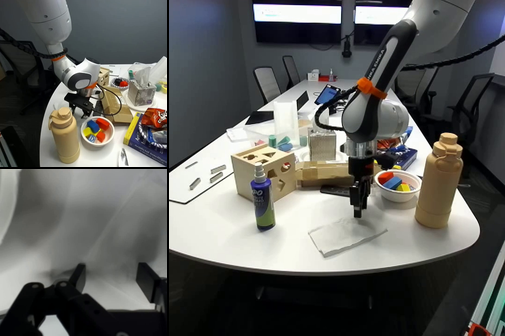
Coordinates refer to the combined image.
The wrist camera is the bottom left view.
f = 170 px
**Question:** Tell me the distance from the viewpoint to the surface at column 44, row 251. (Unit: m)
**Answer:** Around 0.152 m.

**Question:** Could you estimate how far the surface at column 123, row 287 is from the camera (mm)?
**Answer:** Around 182 mm.

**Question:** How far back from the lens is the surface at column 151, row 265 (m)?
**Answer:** Around 0.185 m.

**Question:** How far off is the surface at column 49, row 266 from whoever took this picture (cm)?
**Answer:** Around 15.6 cm.

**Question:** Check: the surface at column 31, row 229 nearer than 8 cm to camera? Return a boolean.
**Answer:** False

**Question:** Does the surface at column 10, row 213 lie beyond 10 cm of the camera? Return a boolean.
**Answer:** False

